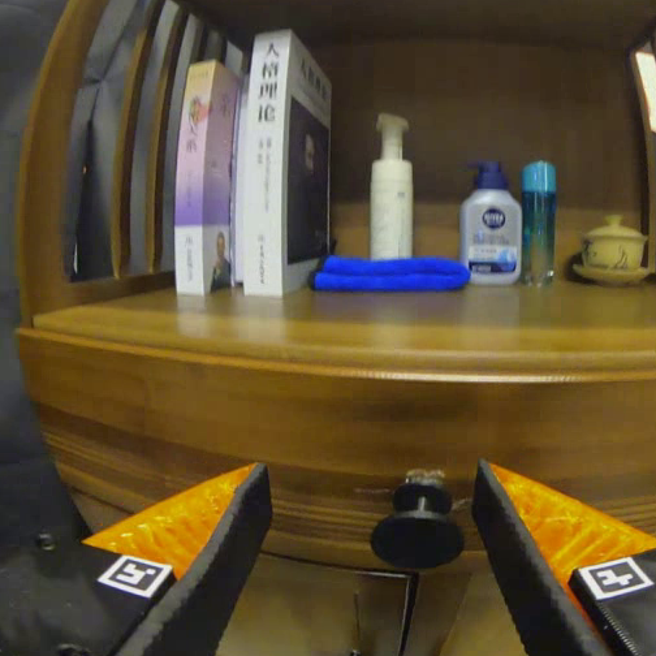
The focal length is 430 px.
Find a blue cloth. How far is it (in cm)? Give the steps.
Position in the image: (417, 275)
Edge pixels: (316, 273), (469, 273)
Apparent size = 469 - 316 = 153 px
True size ~ 13.0 cm
Distance = focal length * true size / apparent size = 430 * 13.0 / 153 = 36.5 cm
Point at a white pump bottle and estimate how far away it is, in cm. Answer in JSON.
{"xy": [393, 171], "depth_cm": 40.2}
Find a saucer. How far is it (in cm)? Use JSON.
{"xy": [601, 275], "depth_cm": 40.7}
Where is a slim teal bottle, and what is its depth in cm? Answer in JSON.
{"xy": [538, 173], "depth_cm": 39.3}
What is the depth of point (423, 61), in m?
0.473
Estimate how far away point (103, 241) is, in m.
0.649
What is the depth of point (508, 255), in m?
0.400
